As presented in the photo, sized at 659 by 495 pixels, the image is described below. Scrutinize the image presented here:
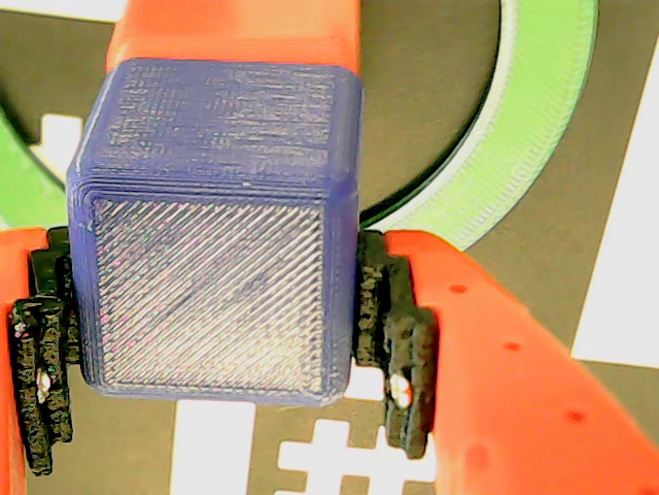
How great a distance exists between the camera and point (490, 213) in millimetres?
86

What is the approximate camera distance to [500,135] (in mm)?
81

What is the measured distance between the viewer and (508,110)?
0.08 meters

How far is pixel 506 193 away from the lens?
8.4 cm

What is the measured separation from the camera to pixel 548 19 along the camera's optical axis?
0.08 m

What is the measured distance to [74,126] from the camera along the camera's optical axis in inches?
3.23

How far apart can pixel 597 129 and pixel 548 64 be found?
11mm

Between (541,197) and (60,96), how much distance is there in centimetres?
6.1

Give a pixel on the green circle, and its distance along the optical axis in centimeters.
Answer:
(534, 124), 8.1 centimeters

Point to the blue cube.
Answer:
[215, 222]

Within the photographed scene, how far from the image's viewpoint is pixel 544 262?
0.296ft

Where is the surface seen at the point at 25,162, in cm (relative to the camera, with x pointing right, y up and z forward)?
(-4.2, 1.0, 8.3)

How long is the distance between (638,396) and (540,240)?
0.03 metres

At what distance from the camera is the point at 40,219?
3.41 inches

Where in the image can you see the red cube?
(236, 40)

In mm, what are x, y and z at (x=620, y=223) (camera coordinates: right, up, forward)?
(35, 3, 88)

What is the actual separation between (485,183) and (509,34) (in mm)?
18
